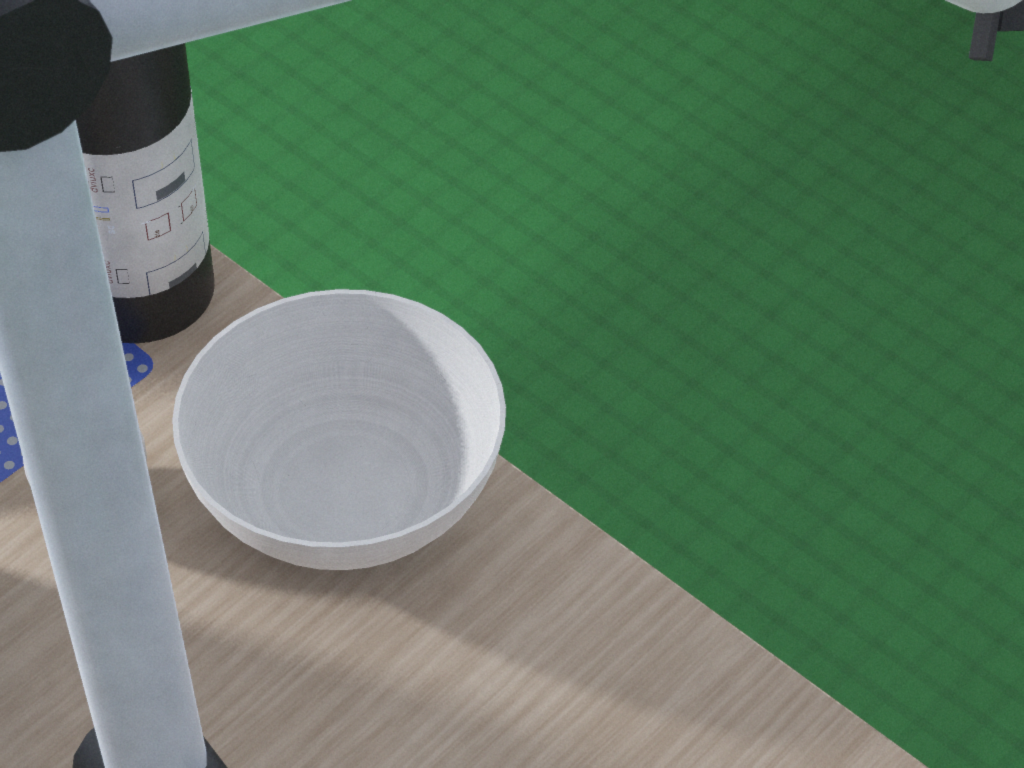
The direct distance between the surface at x=444, y=531 and the bowl @ x=339, y=427 works out to 13cm.
Measured from the camera, the bowl @ x=339, y=427 is 153cm away.
Along the optical axis, the surface at x=404, y=174 is offset behind the surface at x=444, y=531 by 139cm.
The z-distance from the camera to the surface at x=929, y=747 is 238cm.
The surface at x=86, y=521 lies at roughly 104cm from the camera.
Of the surface at x=353, y=542 and the surface at x=883, y=35, the one in front from the camera's view is the surface at x=353, y=542.
